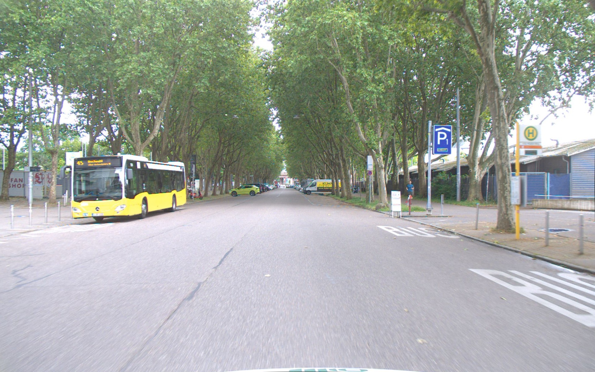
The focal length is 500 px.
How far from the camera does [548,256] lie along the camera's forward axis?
38.1ft

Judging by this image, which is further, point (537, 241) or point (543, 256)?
point (537, 241)

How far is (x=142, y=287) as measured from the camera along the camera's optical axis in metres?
7.56

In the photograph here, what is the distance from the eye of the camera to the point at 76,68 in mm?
36503

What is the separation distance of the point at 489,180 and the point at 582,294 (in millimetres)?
32916

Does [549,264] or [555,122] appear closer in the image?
[549,264]

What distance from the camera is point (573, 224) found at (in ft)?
64.3

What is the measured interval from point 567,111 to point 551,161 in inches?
159

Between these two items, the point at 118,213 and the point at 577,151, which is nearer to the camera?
the point at 118,213

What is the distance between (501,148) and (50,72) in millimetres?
29474

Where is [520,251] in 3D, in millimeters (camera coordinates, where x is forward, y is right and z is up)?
(12896, 5611, -1689)

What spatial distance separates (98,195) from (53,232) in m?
3.56

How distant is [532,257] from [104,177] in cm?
1837

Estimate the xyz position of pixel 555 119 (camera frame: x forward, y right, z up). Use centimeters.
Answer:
(3989, 2016, 485)

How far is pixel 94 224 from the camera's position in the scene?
22.3 m

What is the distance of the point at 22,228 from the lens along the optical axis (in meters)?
21.2

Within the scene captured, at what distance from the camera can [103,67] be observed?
39.3 meters

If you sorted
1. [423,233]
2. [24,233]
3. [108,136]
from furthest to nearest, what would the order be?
[108,136], [24,233], [423,233]

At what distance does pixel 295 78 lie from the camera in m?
44.2

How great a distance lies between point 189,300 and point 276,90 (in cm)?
3683

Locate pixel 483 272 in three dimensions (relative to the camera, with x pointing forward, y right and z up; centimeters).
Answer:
(933, 337, -159)

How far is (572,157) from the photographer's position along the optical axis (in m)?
36.2

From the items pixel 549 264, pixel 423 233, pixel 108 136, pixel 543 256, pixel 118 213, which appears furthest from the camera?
pixel 108 136
